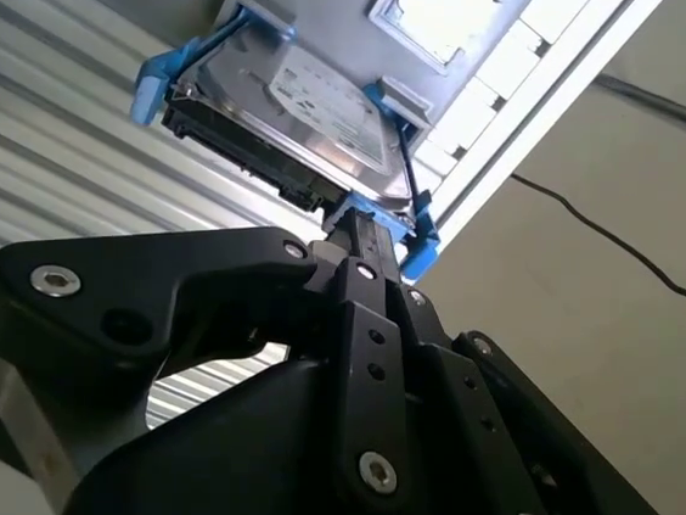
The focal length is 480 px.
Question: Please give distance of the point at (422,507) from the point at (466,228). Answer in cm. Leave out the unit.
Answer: 125.3

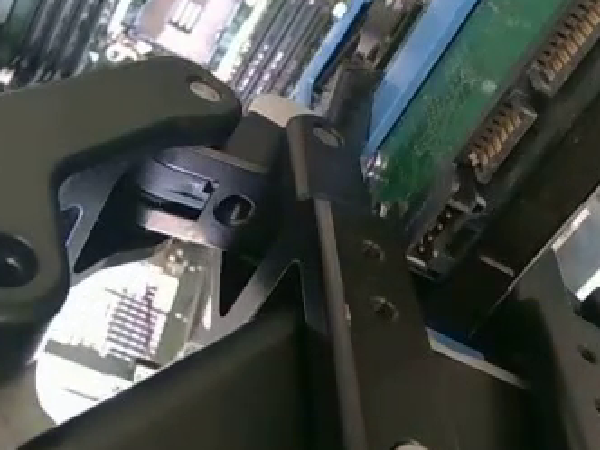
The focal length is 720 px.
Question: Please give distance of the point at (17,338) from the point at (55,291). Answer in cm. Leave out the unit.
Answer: 0.5

